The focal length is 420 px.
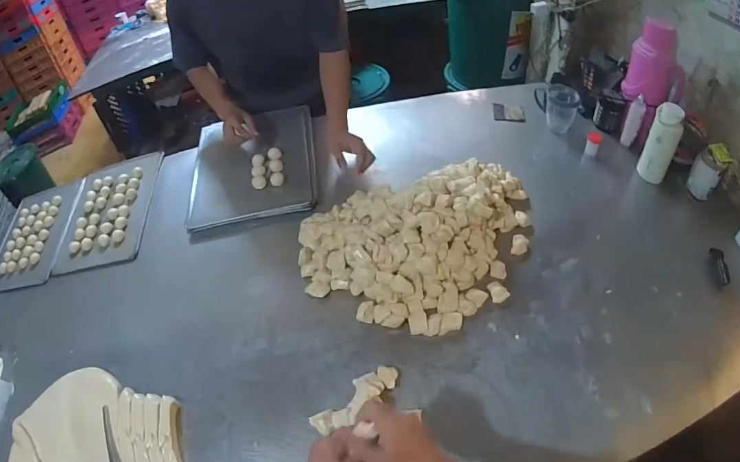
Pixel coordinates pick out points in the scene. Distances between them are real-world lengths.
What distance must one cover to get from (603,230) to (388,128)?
0.671 metres

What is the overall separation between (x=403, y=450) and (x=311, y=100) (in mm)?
1048

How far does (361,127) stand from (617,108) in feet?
2.659

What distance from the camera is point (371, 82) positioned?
1.957 metres

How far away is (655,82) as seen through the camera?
97.3cm

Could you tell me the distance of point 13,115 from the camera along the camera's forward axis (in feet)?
10.272

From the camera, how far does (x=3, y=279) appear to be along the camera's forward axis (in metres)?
0.978

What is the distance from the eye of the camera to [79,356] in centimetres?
81.0

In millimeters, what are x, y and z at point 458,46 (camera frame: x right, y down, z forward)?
(414, -847, 1780)

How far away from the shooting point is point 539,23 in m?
1.341

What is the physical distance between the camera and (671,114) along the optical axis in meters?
0.893

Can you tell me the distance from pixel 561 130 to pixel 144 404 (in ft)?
4.368

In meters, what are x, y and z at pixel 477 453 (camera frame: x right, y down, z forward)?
(0.199, 0.393, 0.659)

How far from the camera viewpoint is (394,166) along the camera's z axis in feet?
3.729

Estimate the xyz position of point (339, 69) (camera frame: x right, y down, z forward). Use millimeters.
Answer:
(-78, -449, 1106)

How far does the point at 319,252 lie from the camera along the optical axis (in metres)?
0.917

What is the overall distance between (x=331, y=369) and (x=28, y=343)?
2.761 ft
